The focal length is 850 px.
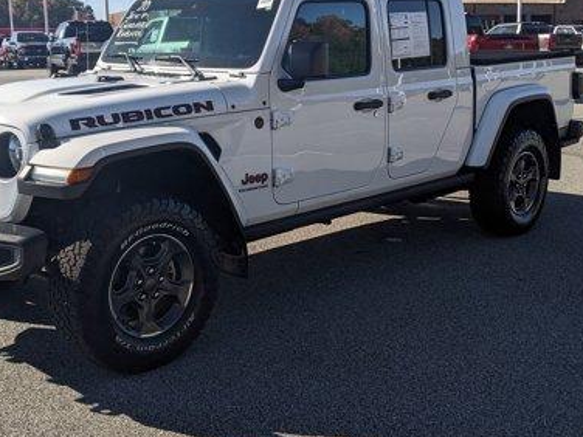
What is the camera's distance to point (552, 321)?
16.5ft

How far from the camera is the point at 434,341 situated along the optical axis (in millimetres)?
4736

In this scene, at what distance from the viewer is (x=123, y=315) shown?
4.25m

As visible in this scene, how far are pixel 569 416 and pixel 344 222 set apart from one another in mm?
3791

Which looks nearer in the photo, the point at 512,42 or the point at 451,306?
the point at 451,306

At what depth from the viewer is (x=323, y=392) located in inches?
161

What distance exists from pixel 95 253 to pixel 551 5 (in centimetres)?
7198

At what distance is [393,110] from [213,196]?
162 centimetres

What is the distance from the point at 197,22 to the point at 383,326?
2.22m

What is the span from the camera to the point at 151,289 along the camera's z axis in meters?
4.30

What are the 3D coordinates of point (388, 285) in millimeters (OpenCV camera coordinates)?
(644, 447, 5710)

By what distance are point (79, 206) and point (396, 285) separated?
7.76ft

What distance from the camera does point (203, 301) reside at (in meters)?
4.47

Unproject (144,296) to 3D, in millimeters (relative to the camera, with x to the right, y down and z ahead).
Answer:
(-743, 396, 4293)

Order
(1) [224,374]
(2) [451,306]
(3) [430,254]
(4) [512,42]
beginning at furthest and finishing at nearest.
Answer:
(4) [512,42] > (3) [430,254] > (2) [451,306] > (1) [224,374]

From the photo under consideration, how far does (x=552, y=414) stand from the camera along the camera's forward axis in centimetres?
389

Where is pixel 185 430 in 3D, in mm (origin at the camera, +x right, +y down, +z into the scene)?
(-467, 927, 3749)

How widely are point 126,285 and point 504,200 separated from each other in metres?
3.50

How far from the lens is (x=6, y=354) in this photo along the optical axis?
457cm

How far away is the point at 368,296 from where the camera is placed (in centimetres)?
549

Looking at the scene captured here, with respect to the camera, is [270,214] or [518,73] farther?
[518,73]

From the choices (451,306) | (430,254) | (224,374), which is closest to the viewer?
(224,374)

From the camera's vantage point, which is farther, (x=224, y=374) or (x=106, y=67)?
(x=106, y=67)
